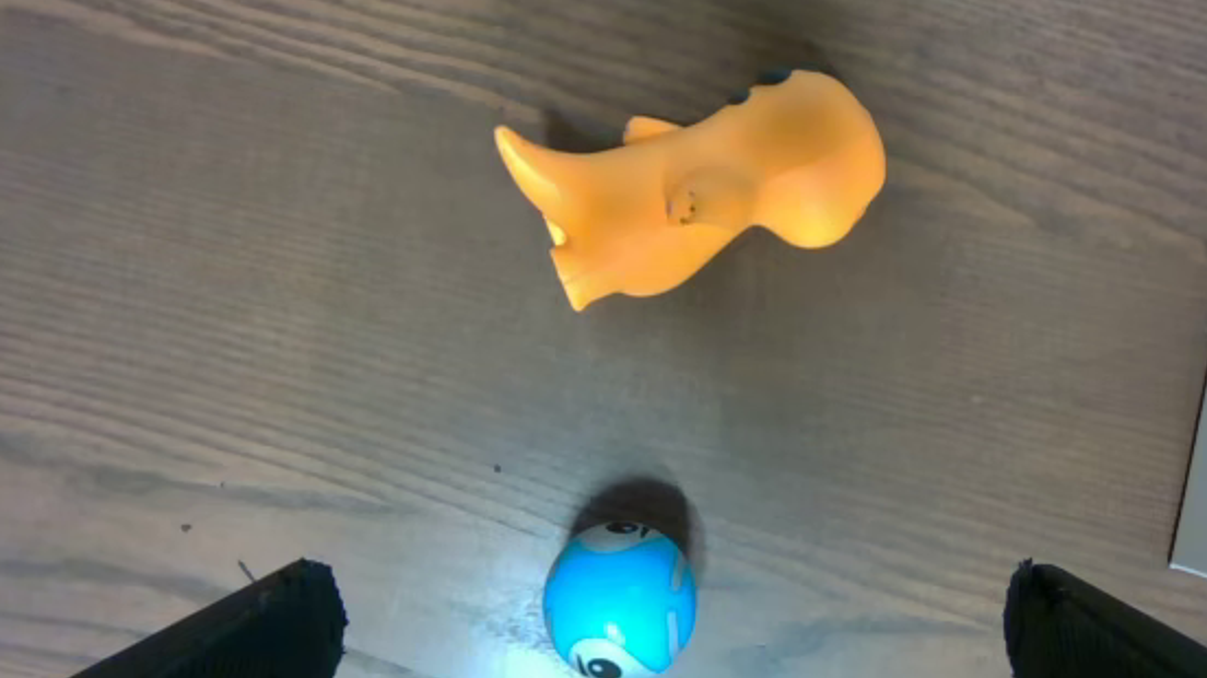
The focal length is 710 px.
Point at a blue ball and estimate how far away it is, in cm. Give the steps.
Location: (619, 591)
Edge pixels: (545, 602), (696, 602)
Size in the image = 696 − 545 = 151 px
Physical size ≈ 5.6 cm
Depth = focal length × physical size / size in the image = 710 × 5.6 / 151 = 26.3 cm
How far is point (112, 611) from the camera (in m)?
0.302
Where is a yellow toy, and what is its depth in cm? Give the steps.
Location: (775, 165)
Edge pixels: (545, 217), (881, 150)
Size in the image = √((881 − 545)² + (217 − 150)²) = 343 px
Physical size ≈ 13.0 cm
Depth = focal length × physical size / size in the image = 710 × 13.0 / 343 = 26.9 cm
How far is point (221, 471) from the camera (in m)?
0.307
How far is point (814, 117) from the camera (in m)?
0.264
